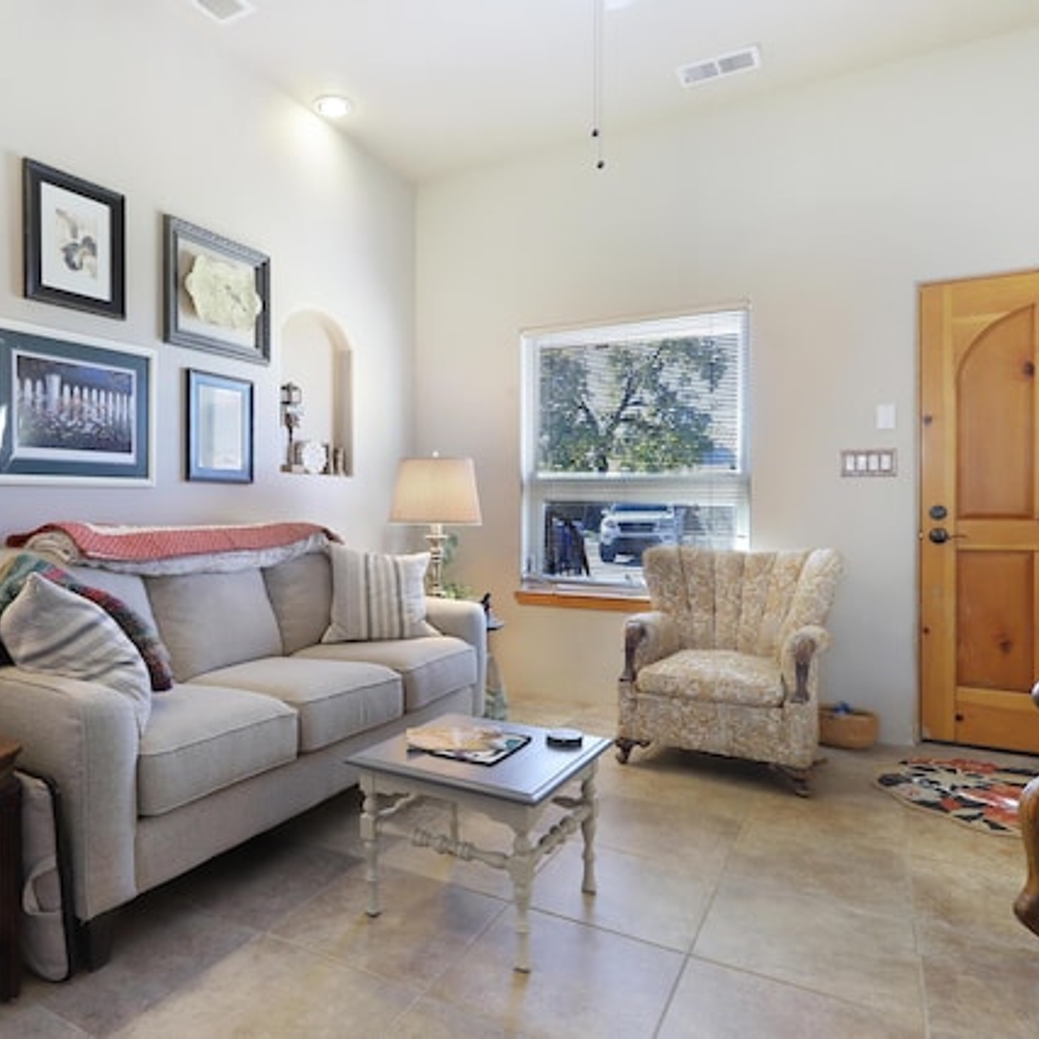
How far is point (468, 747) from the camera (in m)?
2.100
